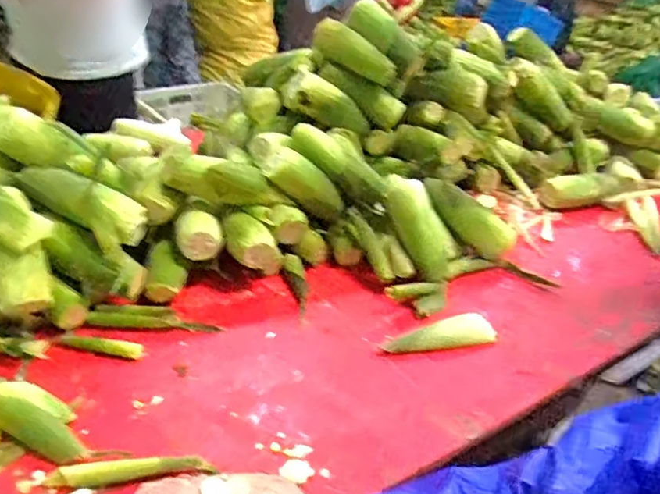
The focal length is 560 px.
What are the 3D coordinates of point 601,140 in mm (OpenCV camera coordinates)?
(647, -254, 1345)

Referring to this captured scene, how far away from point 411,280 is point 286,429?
1.161 ft

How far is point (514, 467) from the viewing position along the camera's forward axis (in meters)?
0.39

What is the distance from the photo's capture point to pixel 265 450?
663mm

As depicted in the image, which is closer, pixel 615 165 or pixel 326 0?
pixel 615 165

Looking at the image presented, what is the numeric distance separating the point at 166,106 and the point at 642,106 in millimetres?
1486

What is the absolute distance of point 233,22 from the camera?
2.69m

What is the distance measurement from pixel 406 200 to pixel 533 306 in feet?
0.92

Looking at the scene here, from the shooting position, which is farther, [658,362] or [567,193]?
[567,193]

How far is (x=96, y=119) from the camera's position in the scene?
5.319 ft

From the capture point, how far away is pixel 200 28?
107.00 inches

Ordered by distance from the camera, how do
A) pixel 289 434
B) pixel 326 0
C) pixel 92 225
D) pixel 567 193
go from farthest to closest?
pixel 326 0 → pixel 567 193 → pixel 92 225 → pixel 289 434

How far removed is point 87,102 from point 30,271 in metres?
1.02

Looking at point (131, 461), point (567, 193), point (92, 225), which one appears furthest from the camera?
point (567, 193)

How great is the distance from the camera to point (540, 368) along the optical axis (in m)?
0.83

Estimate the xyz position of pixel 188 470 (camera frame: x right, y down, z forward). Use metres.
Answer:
(-0.156, 0.247, 0.614)

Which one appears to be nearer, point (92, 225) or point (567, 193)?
point (92, 225)

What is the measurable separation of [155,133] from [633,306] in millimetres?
1058

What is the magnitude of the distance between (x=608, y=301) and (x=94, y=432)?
86.0cm

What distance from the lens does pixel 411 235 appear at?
3.222ft

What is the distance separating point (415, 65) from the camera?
1071mm

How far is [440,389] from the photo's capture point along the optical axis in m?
0.77

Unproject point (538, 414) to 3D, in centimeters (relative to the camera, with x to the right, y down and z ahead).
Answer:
(26.1, 21.0, 71.1)
